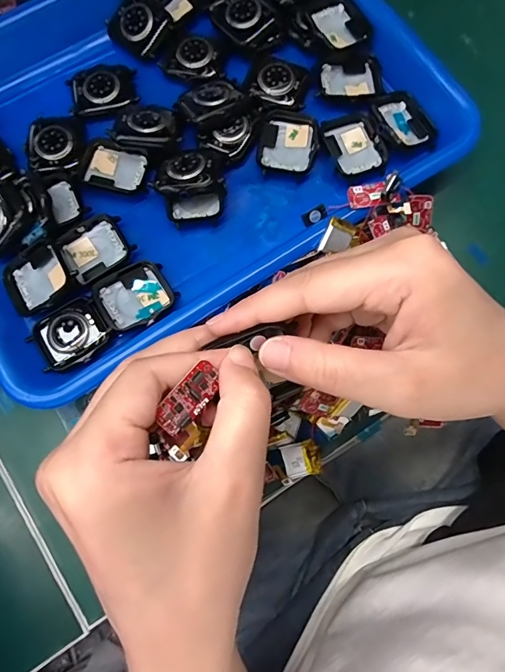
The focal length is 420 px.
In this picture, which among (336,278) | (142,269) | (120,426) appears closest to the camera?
(120,426)

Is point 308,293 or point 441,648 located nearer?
point 308,293

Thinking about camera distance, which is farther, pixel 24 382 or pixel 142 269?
pixel 142 269

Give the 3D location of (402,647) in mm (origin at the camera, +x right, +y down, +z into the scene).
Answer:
(78, 162, 220)

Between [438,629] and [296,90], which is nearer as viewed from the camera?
[438,629]

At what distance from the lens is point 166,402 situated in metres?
0.150

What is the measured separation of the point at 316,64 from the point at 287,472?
272 mm

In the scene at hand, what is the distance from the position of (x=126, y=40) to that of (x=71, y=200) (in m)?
0.126

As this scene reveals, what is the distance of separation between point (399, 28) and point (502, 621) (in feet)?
1.144

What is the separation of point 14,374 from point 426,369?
8.25 inches

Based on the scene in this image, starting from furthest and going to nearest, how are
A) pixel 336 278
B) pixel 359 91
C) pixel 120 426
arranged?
pixel 359 91, pixel 336 278, pixel 120 426

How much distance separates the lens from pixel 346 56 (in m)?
0.295

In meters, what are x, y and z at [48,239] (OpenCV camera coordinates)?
(-0.123, -0.058, 0.255)

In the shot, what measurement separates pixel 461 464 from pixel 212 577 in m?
0.332

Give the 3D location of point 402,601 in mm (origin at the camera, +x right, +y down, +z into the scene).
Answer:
(91, 161, 256)

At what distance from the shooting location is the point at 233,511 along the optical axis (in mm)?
133

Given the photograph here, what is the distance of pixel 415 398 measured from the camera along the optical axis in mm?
152

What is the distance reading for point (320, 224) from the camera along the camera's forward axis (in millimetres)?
255

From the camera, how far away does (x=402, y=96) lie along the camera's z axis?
0.288 meters

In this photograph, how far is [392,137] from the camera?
272 mm

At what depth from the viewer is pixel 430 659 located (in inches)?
8.06

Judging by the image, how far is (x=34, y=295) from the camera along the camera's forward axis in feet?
0.852

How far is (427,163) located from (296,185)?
3.35 inches
